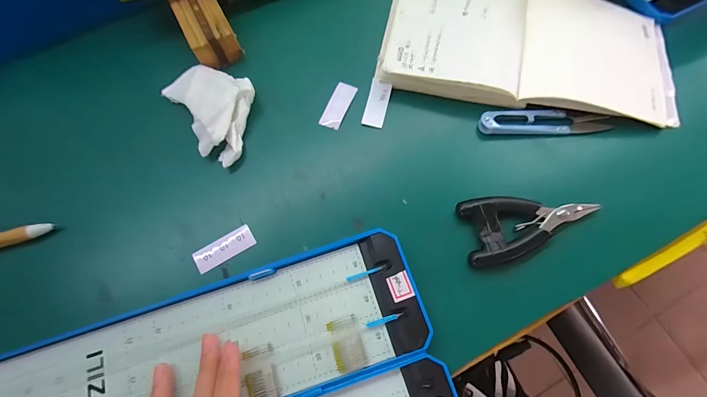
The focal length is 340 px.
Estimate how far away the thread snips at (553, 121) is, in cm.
28.1
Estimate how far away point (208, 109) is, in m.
0.278
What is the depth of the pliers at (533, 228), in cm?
25.1
